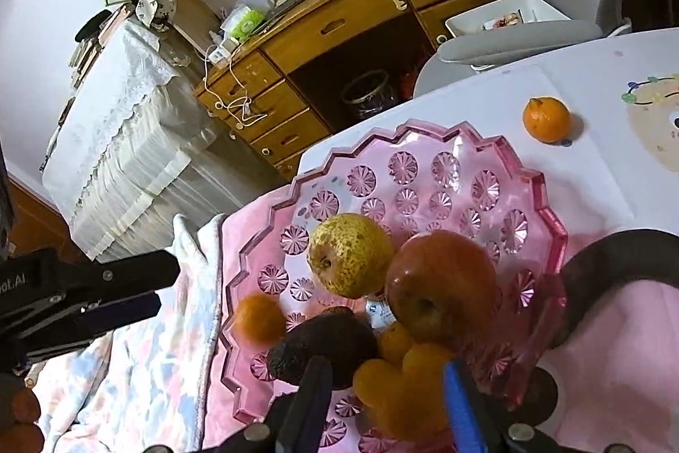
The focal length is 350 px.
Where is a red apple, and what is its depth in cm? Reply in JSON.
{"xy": [439, 288], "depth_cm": 18.6}
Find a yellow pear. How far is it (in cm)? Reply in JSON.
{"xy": [349, 254], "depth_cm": 25.4}
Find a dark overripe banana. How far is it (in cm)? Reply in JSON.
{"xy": [636, 271], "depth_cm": 18.6}
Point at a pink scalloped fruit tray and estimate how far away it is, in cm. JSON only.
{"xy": [499, 168], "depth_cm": 22.0}
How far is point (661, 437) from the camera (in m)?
0.147
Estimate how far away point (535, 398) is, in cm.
20.2
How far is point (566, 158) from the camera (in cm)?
26.4
